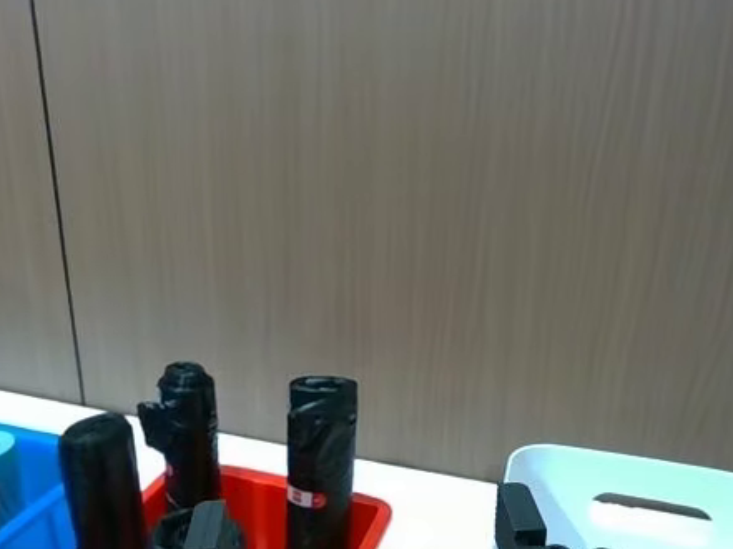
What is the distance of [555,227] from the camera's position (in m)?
0.539

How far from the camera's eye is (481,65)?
52.5 cm

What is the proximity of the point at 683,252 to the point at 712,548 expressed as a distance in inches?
8.57

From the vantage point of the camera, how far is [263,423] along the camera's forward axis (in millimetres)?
671

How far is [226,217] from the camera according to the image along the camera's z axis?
0.622 m

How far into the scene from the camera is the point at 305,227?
60.2 centimetres

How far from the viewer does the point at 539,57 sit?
51.2cm

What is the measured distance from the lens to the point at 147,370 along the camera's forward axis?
0.695 m

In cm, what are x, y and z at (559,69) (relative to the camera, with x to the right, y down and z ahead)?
(14.6, -15.6, 50.9)

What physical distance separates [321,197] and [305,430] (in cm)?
24.6

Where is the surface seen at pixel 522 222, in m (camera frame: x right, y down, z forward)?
(0.128, -0.043, 0.546)

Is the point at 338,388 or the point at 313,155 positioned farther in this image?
the point at 313,155

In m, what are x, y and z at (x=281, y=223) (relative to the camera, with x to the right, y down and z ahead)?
(-0.079, -0.046, 0.608)

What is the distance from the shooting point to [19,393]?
2.476 ft

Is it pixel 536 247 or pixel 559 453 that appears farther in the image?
pixel 536 247

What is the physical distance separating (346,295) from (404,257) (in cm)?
6.7

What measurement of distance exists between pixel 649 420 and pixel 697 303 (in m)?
0.108

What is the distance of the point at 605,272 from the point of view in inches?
21.13

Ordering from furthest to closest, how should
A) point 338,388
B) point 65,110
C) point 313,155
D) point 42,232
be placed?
point 42,232 → point 65,110 → point 313,155 → point 338,388

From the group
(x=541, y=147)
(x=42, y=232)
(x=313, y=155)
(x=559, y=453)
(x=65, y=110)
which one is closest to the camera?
(x=559, y=453)

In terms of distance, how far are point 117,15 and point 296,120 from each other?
0.197 metres

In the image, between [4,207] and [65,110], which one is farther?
[4,207]

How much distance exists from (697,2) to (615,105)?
8.4cm
